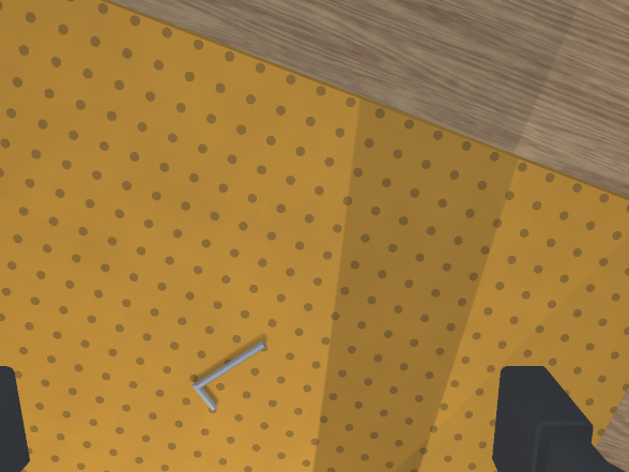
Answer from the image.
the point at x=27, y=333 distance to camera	36.4 centimetres
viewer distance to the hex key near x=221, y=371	35.9 centimetres
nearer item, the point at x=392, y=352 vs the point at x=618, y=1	the point at x=392, y=352
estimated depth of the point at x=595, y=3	91.7 centimetres
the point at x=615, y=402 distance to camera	35.7 centimetres
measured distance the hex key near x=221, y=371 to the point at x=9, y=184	19.2 centimetres
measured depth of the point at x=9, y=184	33.9 centimetres
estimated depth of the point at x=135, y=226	34.2 centimetres
